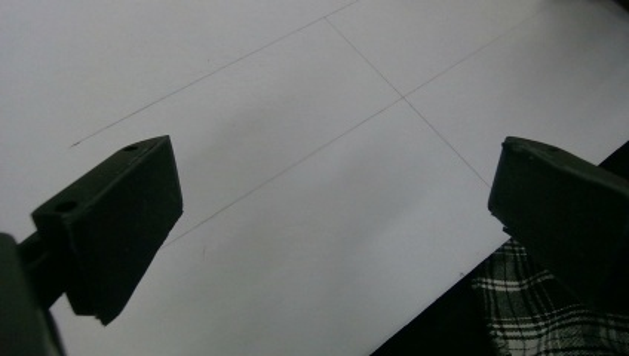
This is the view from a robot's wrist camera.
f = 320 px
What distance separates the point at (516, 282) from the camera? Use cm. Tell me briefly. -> Close to 17.3 cm.
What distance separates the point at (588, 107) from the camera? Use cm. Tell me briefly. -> Close to 21.6 cm.
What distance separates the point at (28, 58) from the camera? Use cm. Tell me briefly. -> Close to 23.2 cm.
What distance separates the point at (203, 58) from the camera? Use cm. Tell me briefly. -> Close to 23.3 cm.
